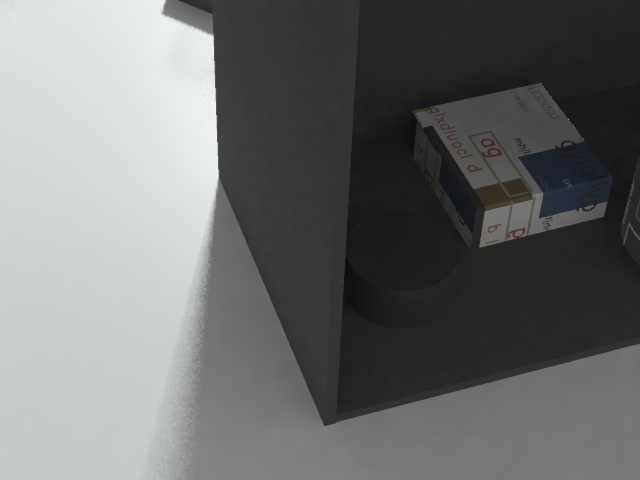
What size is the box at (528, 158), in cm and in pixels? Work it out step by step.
Actual size ≈ 7.9 cm
Edges: (429, 183), (586, 144)
Apparent size = sqrt((586 - 429)^2 + (183 - 144)^2) = 162 px
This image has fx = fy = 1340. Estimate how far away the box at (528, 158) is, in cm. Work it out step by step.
Distance from the camera = focal length * actual size / apparent size = 1340 * 7.9 / 162 = 65.3 cm
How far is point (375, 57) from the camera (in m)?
0.66
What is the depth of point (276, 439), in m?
0.57
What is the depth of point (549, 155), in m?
0.65
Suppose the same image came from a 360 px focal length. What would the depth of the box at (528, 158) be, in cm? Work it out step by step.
Distance from the camera = focal length * actual size / apparent size = 360 * 7.9 / 162 = 17.6 cm
